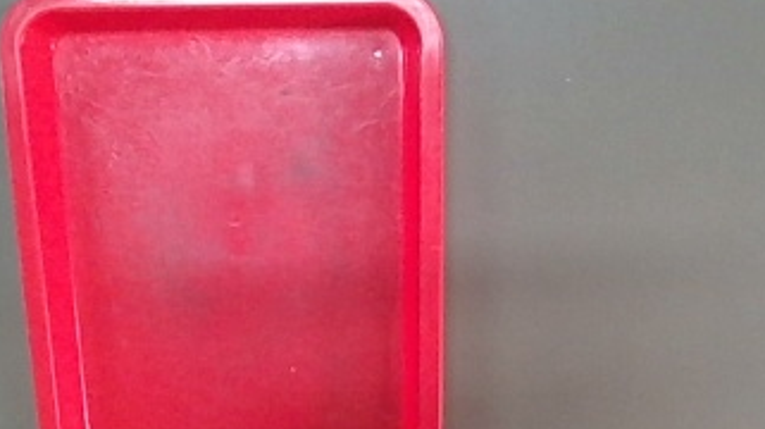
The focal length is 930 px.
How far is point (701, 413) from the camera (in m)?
0.63
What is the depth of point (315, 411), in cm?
63.1
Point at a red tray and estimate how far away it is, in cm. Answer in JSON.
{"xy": [229, 146], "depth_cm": 58.4}
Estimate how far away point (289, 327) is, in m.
0.61
